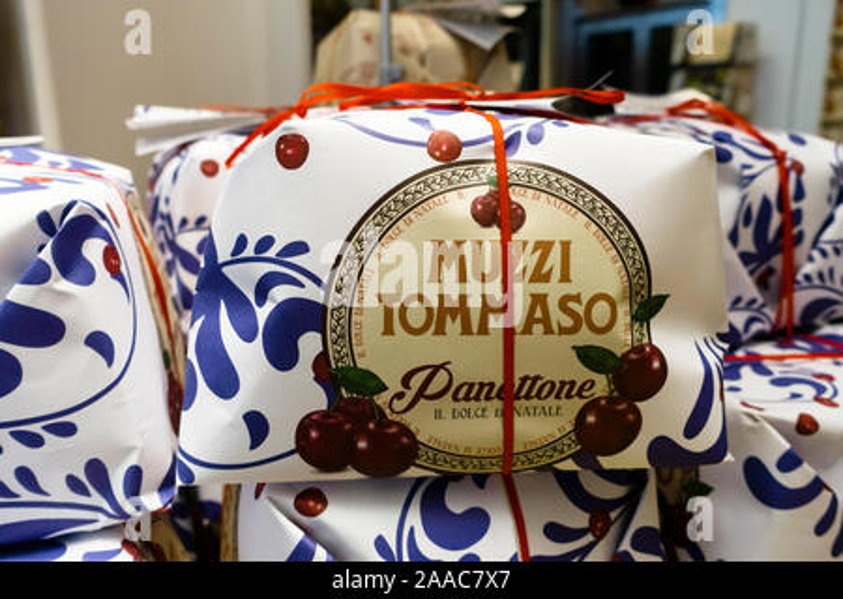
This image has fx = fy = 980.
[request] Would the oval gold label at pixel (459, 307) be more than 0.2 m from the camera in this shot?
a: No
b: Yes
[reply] b
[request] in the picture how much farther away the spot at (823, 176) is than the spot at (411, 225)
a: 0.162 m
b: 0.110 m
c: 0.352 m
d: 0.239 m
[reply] a
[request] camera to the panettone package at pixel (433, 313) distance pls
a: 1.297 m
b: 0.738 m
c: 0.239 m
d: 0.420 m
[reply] d
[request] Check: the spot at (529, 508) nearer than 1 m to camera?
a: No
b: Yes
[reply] b
